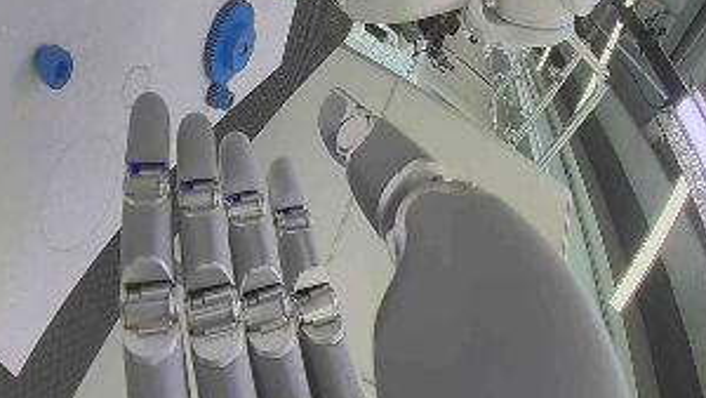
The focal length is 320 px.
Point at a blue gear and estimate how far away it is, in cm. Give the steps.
Location: (231, 43)
Edges: (210, 103), (244, 0)
Size in the image = sqrt((244 - 210)**2 + (103 - 0)**2) = 108 px
True size ~ 7.8 cm
Distance from the camera = focal length * true size / size in the image = 320 * 7.8 / 108 = 23.1 cm
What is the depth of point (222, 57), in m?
0.23
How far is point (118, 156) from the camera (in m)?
0.17
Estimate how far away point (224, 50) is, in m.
0.23
